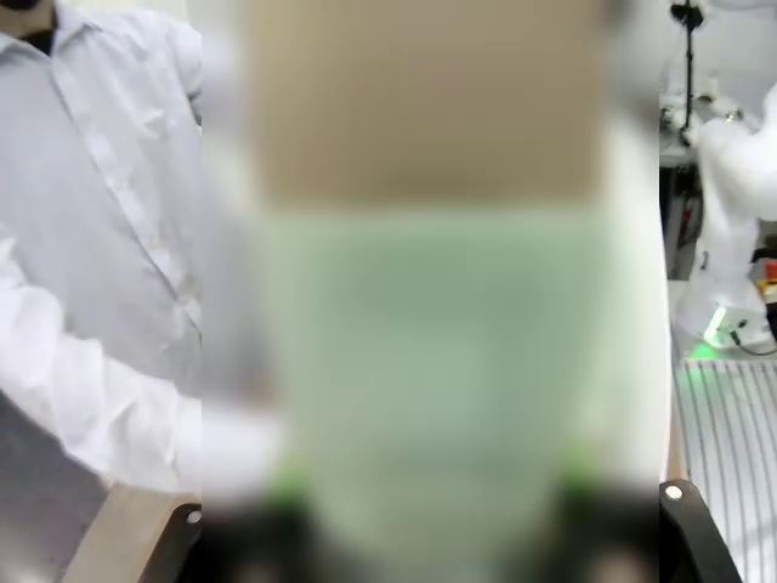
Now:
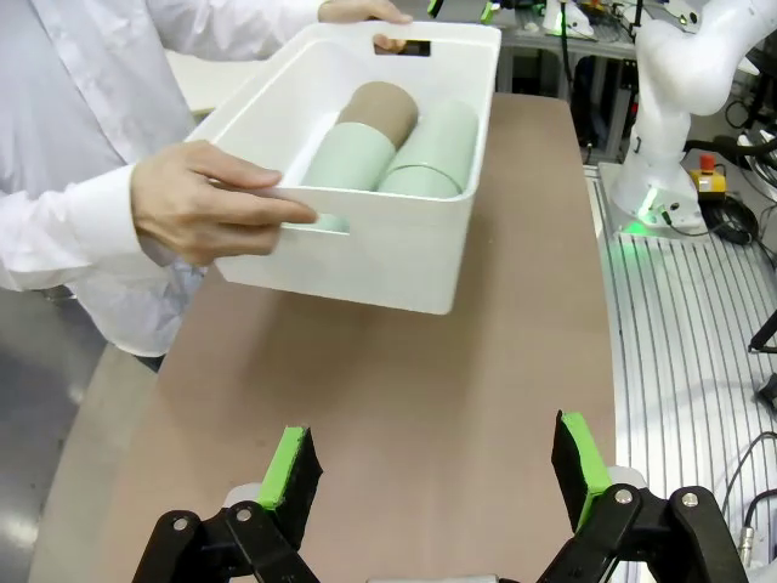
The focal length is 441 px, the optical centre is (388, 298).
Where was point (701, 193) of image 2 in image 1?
[768, 305]
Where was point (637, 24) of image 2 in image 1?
[686, 128]
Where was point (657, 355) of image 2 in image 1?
[727, 493]
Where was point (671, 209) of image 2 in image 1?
[739, 327]
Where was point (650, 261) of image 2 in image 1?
[718, 388]
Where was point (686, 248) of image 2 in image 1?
[756, 369]
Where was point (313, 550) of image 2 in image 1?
out of view
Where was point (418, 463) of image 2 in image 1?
out of view
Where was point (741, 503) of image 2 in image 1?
out of view
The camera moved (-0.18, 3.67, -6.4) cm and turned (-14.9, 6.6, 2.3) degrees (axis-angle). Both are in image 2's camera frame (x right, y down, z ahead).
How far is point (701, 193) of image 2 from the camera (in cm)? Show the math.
Match in image 1: (768, 305)
Lens distortion: too large to triangulate
Depth by eye ≈ 80.3 cm
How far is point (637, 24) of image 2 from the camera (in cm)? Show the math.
Match in image 1: (686, 128)
Lens distortion: too large to triangulate
Depth by eye ≈ 147.9 cm
